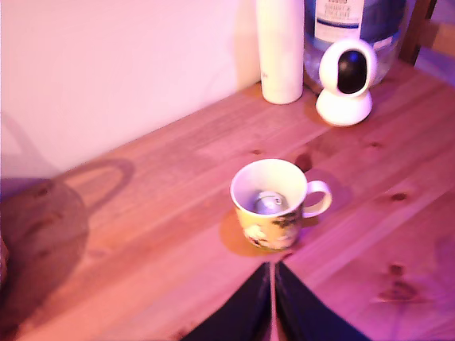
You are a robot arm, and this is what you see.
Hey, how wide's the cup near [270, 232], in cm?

9.0 centimetres

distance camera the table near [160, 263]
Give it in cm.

41.6 centimetres

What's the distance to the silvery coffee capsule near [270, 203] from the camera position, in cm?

42.1 centimetres

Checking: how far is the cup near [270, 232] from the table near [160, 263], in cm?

13.7 centimetres

